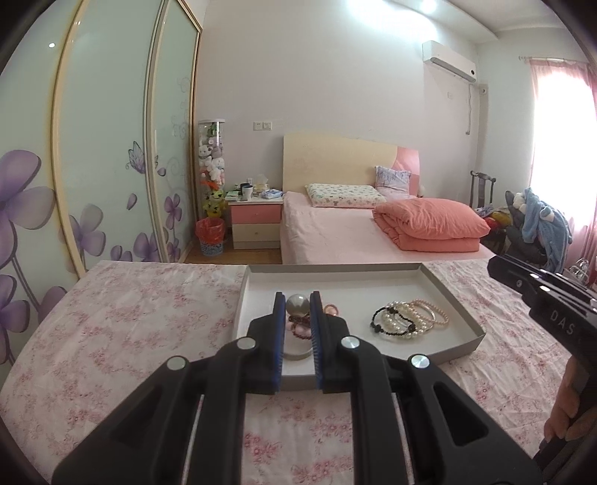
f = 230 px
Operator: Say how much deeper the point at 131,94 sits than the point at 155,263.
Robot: Roughly 40.4 cm.
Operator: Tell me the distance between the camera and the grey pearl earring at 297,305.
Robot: 12.5 cm or so.
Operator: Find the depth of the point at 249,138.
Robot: 199.1 cm, roughly.
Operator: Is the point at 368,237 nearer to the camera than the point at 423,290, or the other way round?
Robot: The point at 423,290, it seems.
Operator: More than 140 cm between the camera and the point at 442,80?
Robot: yes
